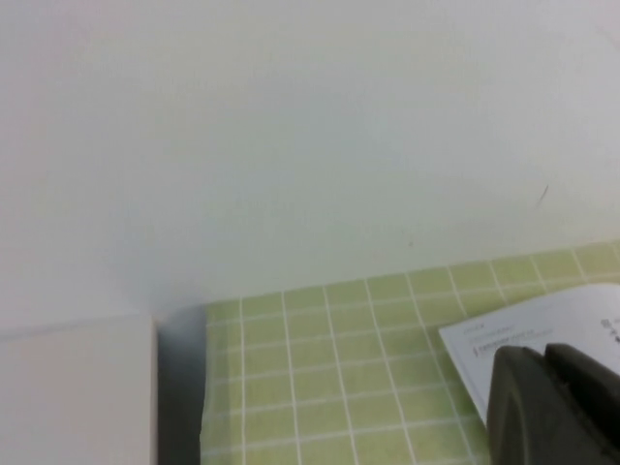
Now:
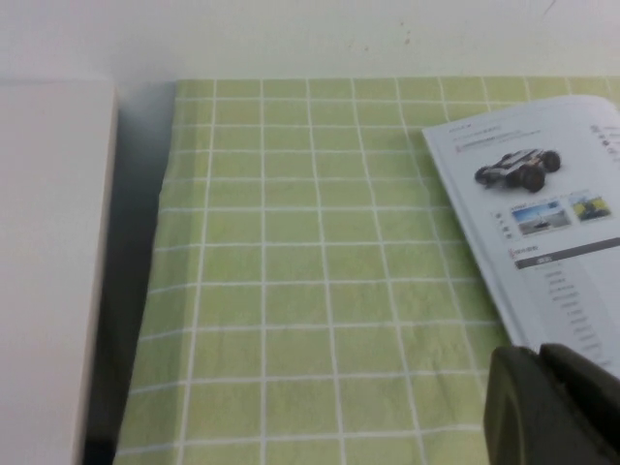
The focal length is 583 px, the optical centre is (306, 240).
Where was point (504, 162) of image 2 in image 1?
hidden
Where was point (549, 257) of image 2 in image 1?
out of view
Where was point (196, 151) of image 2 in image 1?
[229, 380]
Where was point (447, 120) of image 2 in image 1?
[461, 312]
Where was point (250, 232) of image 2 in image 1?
out of view
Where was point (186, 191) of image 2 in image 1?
[223, 428]
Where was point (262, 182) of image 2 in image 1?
[293, 408]
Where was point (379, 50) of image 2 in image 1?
[387, 252]
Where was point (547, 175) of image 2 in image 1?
hidden
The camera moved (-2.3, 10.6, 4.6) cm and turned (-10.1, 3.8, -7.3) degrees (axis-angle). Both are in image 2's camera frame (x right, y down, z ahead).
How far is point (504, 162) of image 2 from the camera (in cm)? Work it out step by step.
In image 1: hidden, so can't triangulate
Depth ≈ 51.1 cm
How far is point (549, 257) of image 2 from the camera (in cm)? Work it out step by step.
In image 1: out of view, so can't triangulate
Depth ≈ 43.8 cm
